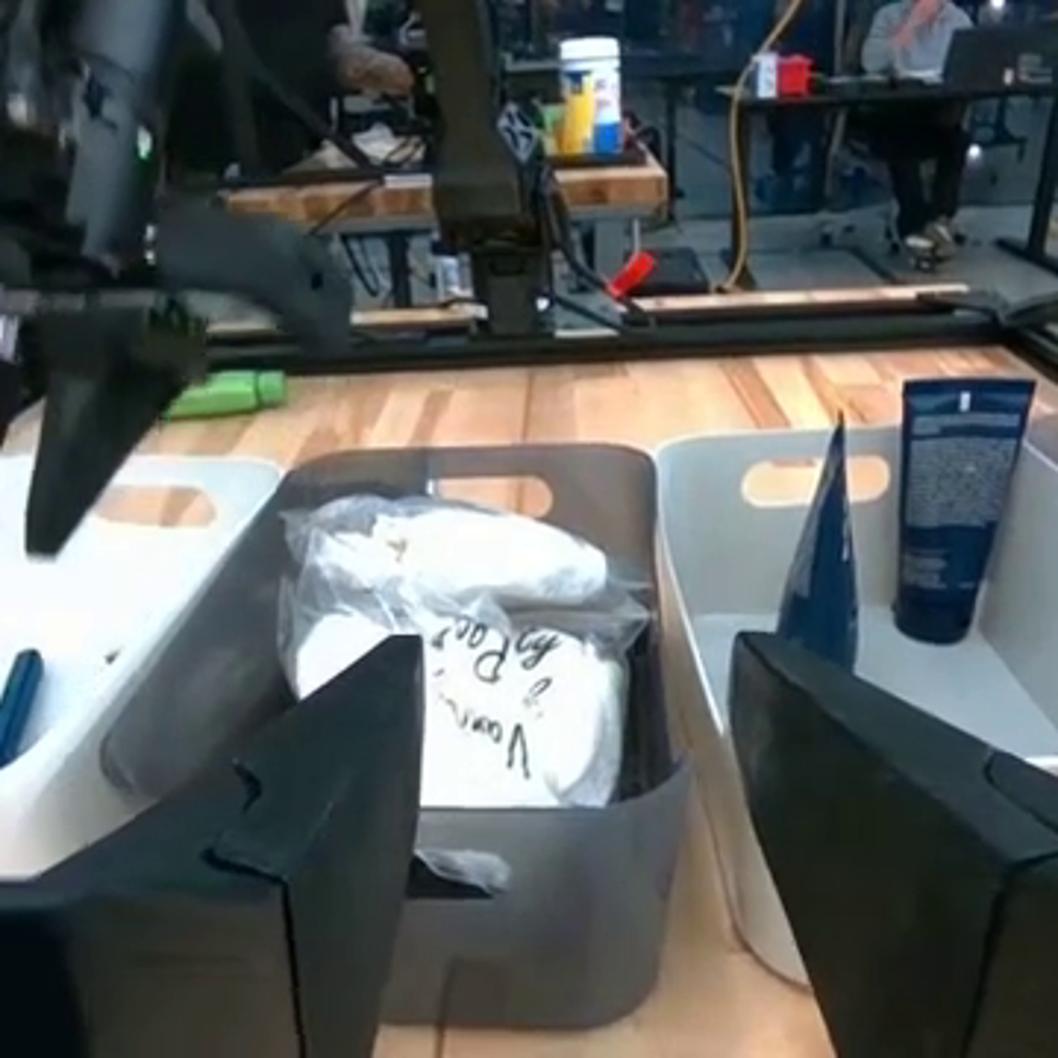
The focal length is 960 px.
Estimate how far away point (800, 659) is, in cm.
9.6
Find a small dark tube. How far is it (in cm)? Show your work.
Location: (944, 501)
Endpoints: (951, 641), (969, 377)
Size in the image = √((969 − 951)² + (641 − 377)²) = 265 px
Physical size ≈ 10.0 cm
Depth = focal length × physical size / size in the image = 960 × 10.0 / 265 = 36.2 cm
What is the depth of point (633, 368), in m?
0.709
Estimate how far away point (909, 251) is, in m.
3.841
